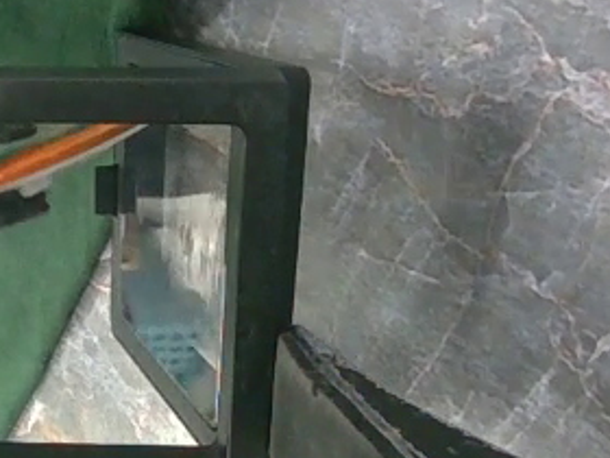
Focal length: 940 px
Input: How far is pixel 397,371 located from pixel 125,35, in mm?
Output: Roughly 89 millimetres
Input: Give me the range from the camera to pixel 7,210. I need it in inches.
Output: Roughly 6.2 inches
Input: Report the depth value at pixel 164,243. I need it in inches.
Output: Roughly 5.9 inches
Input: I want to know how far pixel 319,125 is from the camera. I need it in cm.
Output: Roughly 18.0 centimetres
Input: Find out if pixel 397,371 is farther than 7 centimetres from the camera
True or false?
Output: True
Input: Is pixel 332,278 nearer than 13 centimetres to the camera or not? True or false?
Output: False
